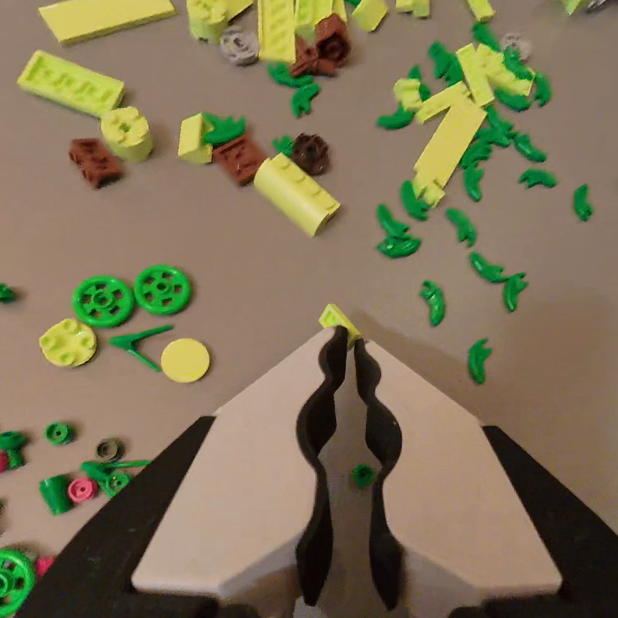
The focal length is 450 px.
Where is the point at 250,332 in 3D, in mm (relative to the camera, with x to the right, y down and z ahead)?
(-21, 11, 171)

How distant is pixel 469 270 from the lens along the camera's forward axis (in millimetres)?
193

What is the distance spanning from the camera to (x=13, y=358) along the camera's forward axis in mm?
159

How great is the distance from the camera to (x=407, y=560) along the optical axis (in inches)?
2.46

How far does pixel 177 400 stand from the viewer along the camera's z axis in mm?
158

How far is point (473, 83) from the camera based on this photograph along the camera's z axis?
0.745 ft

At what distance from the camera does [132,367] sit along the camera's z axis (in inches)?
6.36

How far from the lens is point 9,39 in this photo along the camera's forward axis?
206 millimetres

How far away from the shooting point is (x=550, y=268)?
0.653ft

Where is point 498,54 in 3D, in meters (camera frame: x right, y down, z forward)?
(0.096, -0.122, 0.236)

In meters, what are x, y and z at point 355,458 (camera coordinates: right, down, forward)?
(0.017, 0.056, 0.157)

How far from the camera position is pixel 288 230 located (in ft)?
0.623
